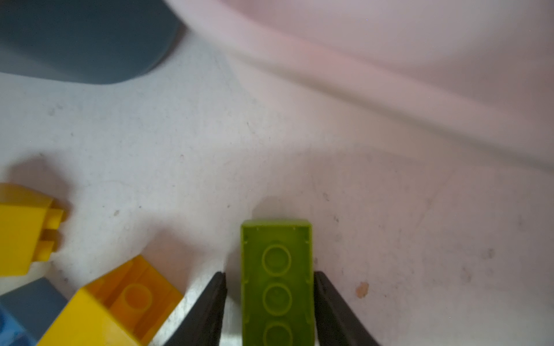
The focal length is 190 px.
Q1. What distance separates the upturned green brick located at (x=276, y=239) from the camera?
A1. 8.7 cm

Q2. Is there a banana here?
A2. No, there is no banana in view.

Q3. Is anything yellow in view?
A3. Yes, there are yellow toy bricks at the left.

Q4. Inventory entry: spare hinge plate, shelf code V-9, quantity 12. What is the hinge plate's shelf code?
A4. The hinge plate's shelf code is V-9.

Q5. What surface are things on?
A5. They are on a pale, whitish surface with some marks on it.

Q6. Looking at this photo, what's the depth of the point at (x=209, y=111)?
A6. 10.0 cm

